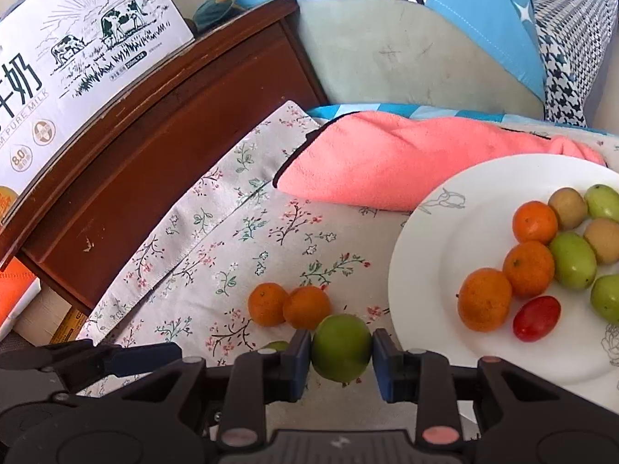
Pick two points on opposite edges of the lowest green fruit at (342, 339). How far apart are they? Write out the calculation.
Actual span ≈ 2.7 cm
Endpoints: (337, 381), (346, 314)
Apparent span = sqrt((346 - 337)^2 + (381 - 314)^2) = 68 px
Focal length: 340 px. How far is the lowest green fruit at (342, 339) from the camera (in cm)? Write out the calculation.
Distance from the camera = focal length * actual span / apparent span = 340 * 2.7 / 68 = 13.5 cm
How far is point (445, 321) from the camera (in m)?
0.19
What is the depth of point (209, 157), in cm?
39.1
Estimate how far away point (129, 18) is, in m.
0.29
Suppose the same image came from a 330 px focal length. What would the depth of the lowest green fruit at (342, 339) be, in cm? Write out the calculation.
Distance from the camera = focal length * actual span / apparent span = 330 * 2.7 / 68 = 13.1 cm
